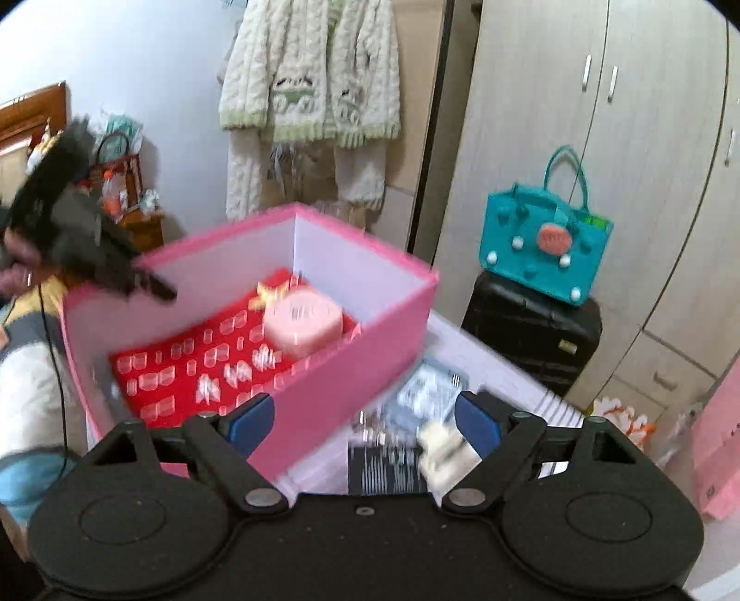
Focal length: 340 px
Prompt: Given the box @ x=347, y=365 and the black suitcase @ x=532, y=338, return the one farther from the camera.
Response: black suitcase

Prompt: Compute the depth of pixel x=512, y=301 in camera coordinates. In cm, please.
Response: 77.2

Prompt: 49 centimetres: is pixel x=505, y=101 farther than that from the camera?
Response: Yes

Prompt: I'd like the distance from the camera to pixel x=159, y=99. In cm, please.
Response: 98.7

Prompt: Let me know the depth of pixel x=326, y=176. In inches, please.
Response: 53.3

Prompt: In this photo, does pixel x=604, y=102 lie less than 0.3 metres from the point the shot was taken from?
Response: No

